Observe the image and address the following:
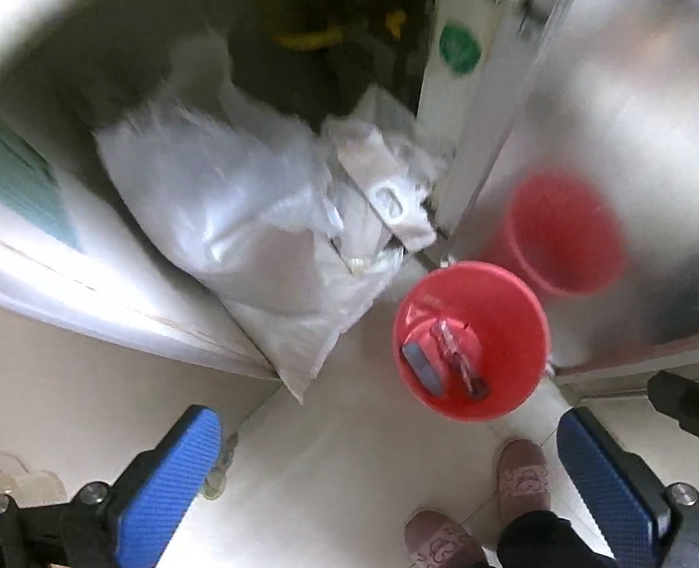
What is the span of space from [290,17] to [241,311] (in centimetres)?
41.1

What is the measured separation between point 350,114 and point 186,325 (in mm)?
320

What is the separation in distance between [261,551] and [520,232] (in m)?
0.690

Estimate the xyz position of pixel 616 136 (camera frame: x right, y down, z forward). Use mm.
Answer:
(200, -115, 240)

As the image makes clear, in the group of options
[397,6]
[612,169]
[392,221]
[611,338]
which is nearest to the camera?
[612,169]

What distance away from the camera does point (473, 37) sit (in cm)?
28.3

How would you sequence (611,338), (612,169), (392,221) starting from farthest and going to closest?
(392,221) > (611,338) > (612,169)

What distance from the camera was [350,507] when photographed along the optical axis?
0.630m

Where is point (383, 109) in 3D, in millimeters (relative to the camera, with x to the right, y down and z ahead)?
(39, -212, 452)

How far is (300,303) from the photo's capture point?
1.888ft

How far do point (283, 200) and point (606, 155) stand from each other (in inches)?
11.26

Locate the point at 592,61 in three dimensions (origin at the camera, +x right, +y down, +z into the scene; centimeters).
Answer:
(16.5, -15.7, 20.8)

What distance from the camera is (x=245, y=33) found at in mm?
336

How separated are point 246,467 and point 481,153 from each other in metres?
0.629

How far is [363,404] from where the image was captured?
0.681m

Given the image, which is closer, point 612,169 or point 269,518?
point 612,169

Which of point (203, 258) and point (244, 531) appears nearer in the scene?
point (203, 258)

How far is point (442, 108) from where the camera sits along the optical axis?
0.397 meters

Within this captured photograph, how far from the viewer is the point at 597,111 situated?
0.783ft

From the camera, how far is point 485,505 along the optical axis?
61.8 centimetres

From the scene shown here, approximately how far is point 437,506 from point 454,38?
2.302 ft

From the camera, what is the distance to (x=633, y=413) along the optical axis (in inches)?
20.87

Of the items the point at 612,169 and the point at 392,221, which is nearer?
the point at 612,169
